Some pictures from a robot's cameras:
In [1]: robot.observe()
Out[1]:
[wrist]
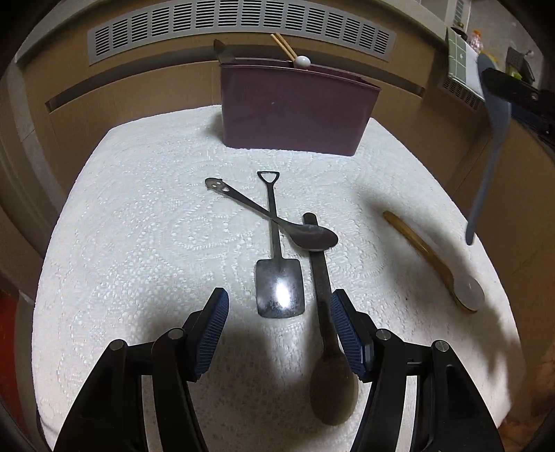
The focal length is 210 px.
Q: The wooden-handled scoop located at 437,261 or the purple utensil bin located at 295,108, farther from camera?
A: the purple utensil bin
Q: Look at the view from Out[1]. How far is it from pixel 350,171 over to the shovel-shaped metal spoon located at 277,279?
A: ~7 inches
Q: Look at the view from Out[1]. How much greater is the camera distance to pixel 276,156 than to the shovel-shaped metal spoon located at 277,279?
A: ~4 inches
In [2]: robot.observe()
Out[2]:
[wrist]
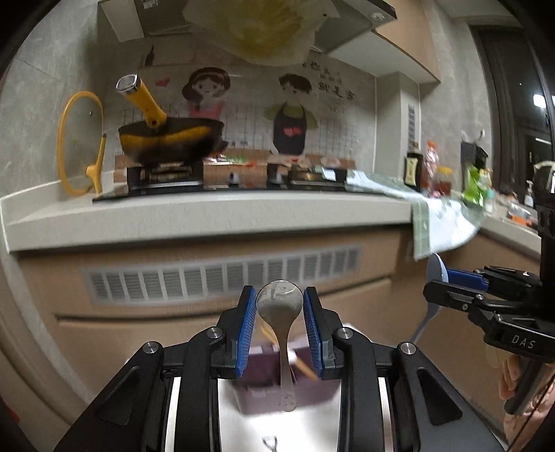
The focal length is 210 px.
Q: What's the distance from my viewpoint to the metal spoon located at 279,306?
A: ~5 inches
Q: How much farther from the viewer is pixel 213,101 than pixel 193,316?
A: ~14 inches
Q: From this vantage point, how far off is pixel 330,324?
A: ~3 inches
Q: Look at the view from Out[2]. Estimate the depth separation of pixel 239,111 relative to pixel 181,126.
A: ~16 inches
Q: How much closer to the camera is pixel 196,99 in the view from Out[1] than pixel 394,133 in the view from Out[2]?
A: 24 inches
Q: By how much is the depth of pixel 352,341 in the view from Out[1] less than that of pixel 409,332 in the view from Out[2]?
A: 28 inches
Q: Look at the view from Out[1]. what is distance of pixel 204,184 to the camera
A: ~8 inches
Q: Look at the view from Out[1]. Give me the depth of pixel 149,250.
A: ~6 inches
